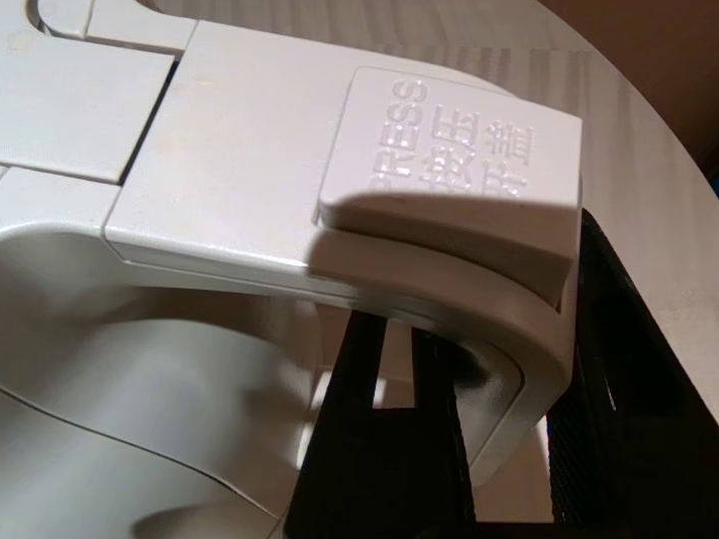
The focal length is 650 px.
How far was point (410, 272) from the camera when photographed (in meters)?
0.07

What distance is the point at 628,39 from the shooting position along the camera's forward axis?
0.47 m

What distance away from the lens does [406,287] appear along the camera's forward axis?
0.07 metres

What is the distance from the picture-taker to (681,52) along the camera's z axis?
0.48 metres

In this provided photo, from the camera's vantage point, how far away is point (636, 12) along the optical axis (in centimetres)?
44.0

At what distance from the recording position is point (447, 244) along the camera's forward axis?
7.5 cm

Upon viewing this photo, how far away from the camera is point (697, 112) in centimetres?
54.9

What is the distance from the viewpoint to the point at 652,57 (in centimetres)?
48.3

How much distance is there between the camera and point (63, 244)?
7.8 centimetres
